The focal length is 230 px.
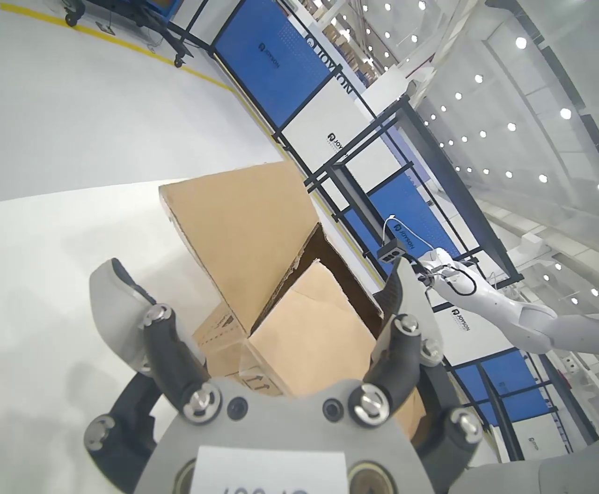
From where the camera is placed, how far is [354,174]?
285.4cm

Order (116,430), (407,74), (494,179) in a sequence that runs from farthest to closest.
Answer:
(494,179), (407,74), (116,430)

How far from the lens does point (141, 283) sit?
282 millimetres

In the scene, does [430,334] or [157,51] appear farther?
[157,51]

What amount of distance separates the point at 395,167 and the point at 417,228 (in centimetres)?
77.8

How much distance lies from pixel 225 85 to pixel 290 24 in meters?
1.021

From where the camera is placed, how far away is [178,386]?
66 millimetres

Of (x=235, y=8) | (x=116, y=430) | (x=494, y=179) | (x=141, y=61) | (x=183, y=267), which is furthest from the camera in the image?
(x=494, y=179)

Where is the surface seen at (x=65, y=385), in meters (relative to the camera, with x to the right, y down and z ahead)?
(-0.203, 0.124, 0.188)

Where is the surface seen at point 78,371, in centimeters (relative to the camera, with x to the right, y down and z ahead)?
(-19.9, 11.5, 20.0)

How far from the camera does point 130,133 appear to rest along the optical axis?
1.193 m

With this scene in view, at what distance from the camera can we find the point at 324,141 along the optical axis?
9.040 ft

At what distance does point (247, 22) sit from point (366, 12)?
11.445 ft

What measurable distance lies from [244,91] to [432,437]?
368.6 cm

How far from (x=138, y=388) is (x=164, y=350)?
23 millimetres

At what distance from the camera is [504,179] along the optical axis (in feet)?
16.107

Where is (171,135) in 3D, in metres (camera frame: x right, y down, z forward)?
(-0.766, -0.767, 1.453)

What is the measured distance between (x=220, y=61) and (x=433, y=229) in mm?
3552

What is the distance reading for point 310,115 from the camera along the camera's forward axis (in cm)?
272.2

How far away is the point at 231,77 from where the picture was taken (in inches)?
116.40

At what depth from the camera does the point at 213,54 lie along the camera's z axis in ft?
9.578

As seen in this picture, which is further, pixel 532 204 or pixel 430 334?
pixel 532 204

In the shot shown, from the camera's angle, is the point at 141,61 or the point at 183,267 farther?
the point at 141,61
